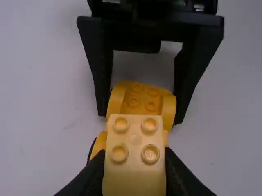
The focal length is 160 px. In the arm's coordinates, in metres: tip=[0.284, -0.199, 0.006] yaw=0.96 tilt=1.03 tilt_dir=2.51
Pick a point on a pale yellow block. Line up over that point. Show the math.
Pale yellow block: pixel (135, 140)
Where the gripper would land: (135, 157)
Gap right in the picture ≈ 0.000 m
Gap up in the picture ≈ 0.006 m
Picture right, in the arm's axes = (cos(yaw), sin(yaw)) = (cos(0.96), sin(0.96)) = (0.574, 0.819)
Picture up, in the arm's axes = (-sin(yaw), cos(yaw)) = (-0.819, 0.574)
Move = gap right × picture right + gap up × picture up = 0.000 × (0.574, 0.819) + 0.006 × (-0.819, 0.574) = (-0.005, 0.003) m
Goal = tip + move = (0.284, -0.199) + (-0.005, 0.003) = (0.279, -0.196) m
Distance to move = √((-0.005)² + 0.003²) = 0.006 m
Already lined up (within 0.02 m)? 0.006 < 0.02, so yes
